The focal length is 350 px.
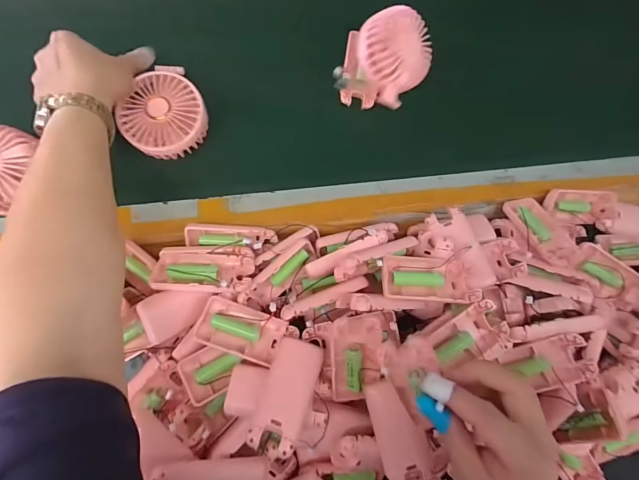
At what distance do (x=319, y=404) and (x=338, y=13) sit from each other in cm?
54.0

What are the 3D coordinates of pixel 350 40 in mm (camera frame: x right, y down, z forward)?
(38, -241, 423)

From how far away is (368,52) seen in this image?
0.391m

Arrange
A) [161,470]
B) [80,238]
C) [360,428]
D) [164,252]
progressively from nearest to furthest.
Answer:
[80,238] → [161,470] → [360,428] → [164,252]

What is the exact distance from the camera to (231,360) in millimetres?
343

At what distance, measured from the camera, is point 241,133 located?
0.616 m

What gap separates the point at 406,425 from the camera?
29.8 centimetres

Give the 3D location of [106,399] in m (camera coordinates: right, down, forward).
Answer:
(-0.136, 0.102, 0.223)

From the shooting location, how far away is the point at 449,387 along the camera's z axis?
235mm

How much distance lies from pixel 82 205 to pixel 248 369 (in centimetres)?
19.3

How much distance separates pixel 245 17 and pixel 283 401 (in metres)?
0.557

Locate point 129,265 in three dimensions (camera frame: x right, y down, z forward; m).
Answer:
(-0.200, 0.027, 0.368)

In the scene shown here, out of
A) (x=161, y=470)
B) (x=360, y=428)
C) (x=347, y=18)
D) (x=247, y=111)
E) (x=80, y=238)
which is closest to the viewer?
(x=80, y=238)

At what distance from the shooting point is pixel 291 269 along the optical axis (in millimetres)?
371

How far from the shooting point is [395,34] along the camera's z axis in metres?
0.379

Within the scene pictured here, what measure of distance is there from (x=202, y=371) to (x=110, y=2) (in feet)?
1.725

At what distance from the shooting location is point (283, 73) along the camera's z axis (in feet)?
1.909

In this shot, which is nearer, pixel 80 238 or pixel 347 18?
pixel 80 238

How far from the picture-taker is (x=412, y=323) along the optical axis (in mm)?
392

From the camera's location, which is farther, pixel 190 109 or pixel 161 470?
pixel 190 109

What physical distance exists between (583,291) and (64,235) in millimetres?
459

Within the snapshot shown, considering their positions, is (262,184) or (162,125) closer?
(162,125)

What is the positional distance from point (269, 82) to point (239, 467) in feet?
1.793
